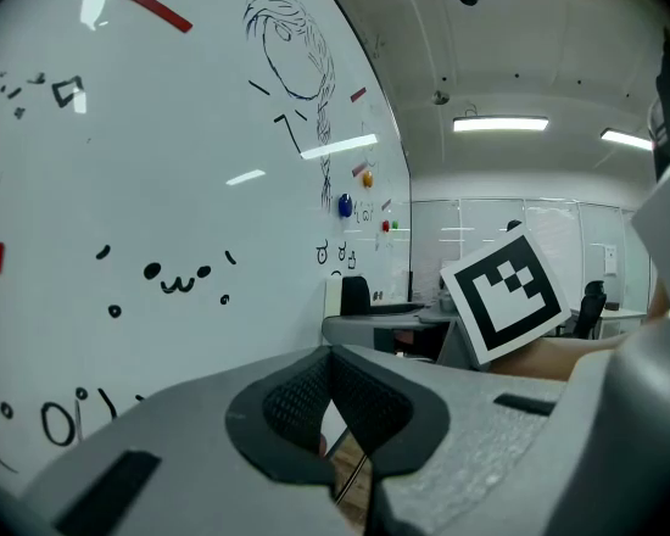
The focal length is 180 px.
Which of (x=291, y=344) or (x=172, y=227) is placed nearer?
(x=172, y=227)

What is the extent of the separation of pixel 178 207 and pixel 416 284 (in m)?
3.128

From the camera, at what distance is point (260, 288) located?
12.1 centimetres

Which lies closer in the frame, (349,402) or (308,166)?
(349,402)

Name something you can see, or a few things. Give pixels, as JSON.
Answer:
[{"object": "whiteboard", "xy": [119, 152]}]

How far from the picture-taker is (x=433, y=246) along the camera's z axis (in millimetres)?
2759

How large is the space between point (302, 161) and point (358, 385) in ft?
0.567

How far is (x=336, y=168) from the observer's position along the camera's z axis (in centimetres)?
20.5

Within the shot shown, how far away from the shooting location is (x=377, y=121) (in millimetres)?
366

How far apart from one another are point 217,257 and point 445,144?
3675 mm

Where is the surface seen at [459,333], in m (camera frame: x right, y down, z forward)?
(0.075, 0.040, 0.097)

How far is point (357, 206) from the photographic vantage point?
0.880 ft

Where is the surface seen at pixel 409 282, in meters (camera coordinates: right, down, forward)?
(0.428, 0.083, 1.017)

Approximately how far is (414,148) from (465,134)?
889 mm

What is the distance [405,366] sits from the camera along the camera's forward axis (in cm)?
8.0

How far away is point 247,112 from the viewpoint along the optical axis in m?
0.093

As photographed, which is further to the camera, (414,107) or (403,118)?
(403,118)

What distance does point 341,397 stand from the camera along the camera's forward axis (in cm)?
9.3
